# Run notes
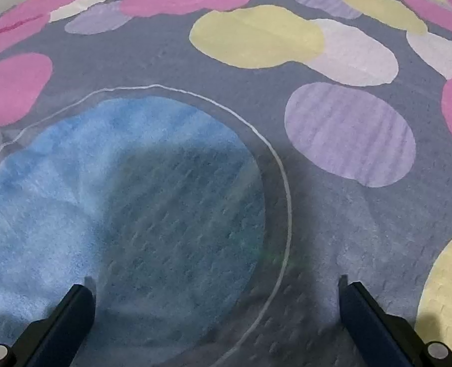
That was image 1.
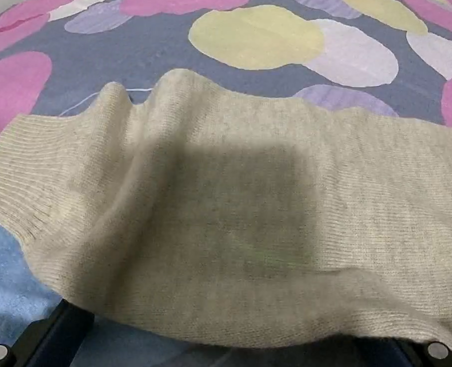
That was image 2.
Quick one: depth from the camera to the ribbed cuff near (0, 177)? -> ~0.130 meters
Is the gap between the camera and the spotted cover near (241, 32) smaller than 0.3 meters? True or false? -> True
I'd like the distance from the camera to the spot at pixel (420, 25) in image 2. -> ~0.250 meters
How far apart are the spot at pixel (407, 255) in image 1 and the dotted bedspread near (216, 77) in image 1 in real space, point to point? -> ~0.138 meters
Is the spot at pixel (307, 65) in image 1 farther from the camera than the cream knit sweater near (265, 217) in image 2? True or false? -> True
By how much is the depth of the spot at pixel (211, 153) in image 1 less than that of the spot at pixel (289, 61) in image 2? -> 0.046 meters
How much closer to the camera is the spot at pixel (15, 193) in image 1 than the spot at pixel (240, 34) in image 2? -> 0.079 meters
